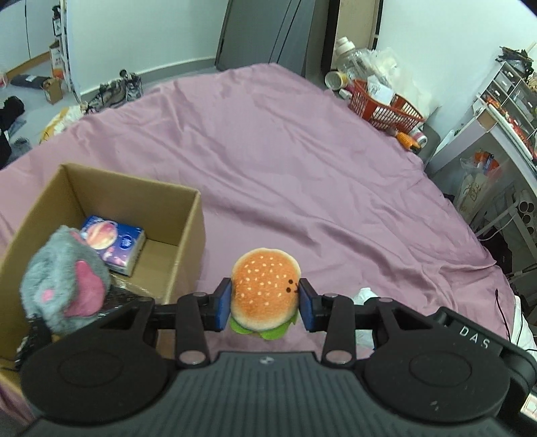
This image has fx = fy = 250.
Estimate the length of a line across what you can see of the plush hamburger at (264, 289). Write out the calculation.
Physical size ≈ 5.1 cm
Opposite edges: (261, 337), (267, 248)
Apparent size = √((267 − 261)² + (337 − 248)²) = 89 px
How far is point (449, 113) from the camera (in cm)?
66.6
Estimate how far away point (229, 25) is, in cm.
112.2
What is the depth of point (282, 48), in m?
1.014
